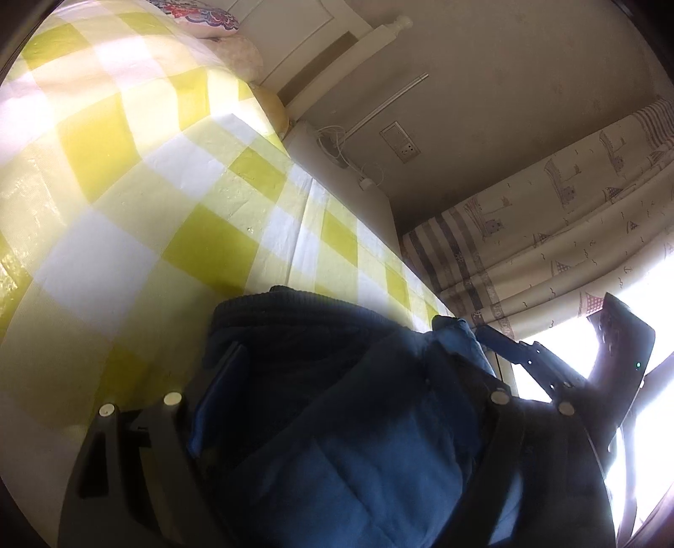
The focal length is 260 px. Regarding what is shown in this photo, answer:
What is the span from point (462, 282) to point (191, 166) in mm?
899

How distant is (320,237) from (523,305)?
0.679 m

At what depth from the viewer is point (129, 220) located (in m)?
0.114

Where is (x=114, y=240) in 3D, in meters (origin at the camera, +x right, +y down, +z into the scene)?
(-0.120, -0.020, 0.102)

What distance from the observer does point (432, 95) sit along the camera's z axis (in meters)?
0.780

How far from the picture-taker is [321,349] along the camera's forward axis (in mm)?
129

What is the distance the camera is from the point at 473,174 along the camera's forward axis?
3.356 feet

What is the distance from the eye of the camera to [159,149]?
0.146 m

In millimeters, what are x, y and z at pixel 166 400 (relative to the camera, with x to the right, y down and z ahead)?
(-56, 41, 65)

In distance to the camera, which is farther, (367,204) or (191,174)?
(367,204)

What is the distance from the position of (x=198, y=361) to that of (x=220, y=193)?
4.90 inches

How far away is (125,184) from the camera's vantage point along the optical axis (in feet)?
0.381

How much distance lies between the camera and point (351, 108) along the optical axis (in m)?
0.853

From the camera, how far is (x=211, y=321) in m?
0.132

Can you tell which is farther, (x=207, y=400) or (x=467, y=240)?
(x=467, y=240)

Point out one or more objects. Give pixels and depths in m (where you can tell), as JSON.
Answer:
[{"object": "yellow-checked bed cover", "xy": [127, 211], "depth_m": 0.113}, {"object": "dark blue padded jacket", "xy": [337, 443]}]

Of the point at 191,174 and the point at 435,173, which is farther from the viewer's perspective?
the point at 435,173

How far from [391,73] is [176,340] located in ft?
3.418
